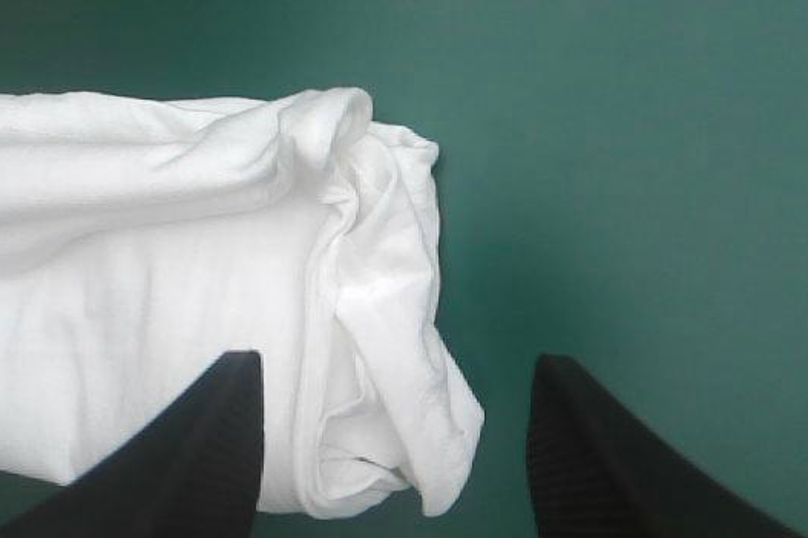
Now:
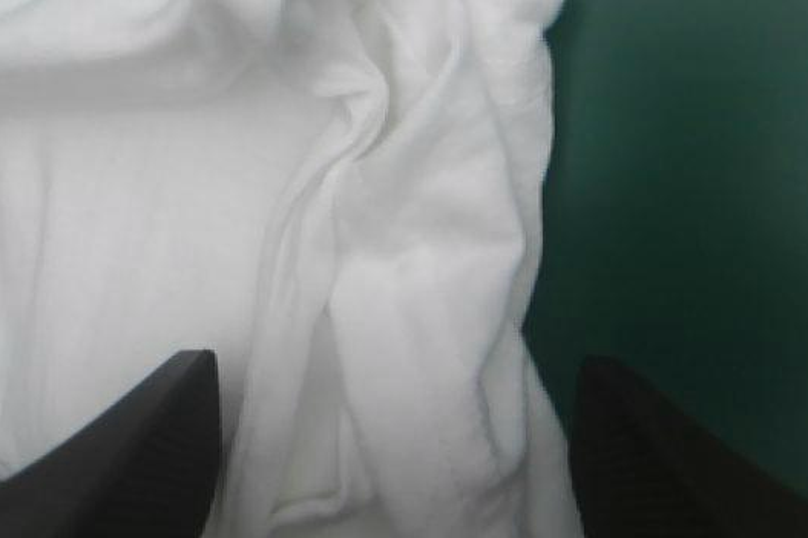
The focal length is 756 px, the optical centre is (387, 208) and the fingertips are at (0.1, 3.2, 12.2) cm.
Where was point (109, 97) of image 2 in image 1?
[201, 215]
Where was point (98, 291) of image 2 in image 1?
[196, 324]
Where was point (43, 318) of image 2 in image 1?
[161, 348]
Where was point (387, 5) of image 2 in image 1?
[353, 158]
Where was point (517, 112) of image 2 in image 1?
[423, 207]
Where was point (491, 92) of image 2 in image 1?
[410, 197]
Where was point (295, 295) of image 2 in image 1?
[322, 306]
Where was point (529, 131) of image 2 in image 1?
[429, 217]
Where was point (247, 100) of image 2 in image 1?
[277, 210]
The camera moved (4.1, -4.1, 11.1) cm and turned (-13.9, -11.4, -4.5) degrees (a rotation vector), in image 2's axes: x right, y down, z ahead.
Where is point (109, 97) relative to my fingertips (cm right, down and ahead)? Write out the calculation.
In image 1: (201, 215)
Lens distortion: small
With the camera's turn undone = (201, 215) rotated by (13.9, 11.4, 4.5) degrees = (360, 21)
Disparity in x = 360 - 109 = 251 px
Pixels from centre = 360 - 387 = -27 px
Depth = (focal length * move right - pixels from centre * move ahead) / disparity = (756 * 4.1 - (-27) * 11.1) / 251 = (3099.6 - (-299.7)) / 251 = 3399.3 / 251 = 13.5 cm
Right of the camera = (x - centre x) * depth / focal length = (109 - 387) * 13.5 / 756 = -5.0 cm
Down from the camera = (y - centre y) * depth / focal length = (97 - 208) * 13.5 / 756 = -2.0 cm
Offset = (right, down, depth) - fingertips = (-5.0, -2.0, 13.5) - (0.1, 3.2, 12.2) = (-5.1, -5.2, 1.3) cm
Would closing now pinch that exact spot? no
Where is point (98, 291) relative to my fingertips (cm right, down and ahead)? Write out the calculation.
In image 1: (196, 324)
Lens distortion: small
With the camera's turn undone = (196, 324) rotated by (13.9, 11.4, 4.5) degrees = (350, 129)
Disparity in x = 350 - 98 = 252 px
Pixels from centre = 350 - 387 = -37 px
Depth = (focal length * move right - pixels from centre * move ahead) / disparity = (756 * 4.1 - (-37) * 11.1) / 252 = (3099.6 - (-410.7)) / 252 = 3510.3 / 252 = 13.9 cm
Right of the camera = (x - centre x) * depth / focal length = (98 - 387) * 13.9 / 756 = -5.3 cm
Down from the camera = (y - centre y) * depth / focal length = (291 - 208) * 13.9 / 756 = 1.5 cm
Offset = (right, down, depth) - fingertips = (-5.3, 1.5, 13.9) - (0.1, 3.2, 12.2) = (-5.4, -1.7, 1.7) cm
Would closing now pinch that exact spot? no
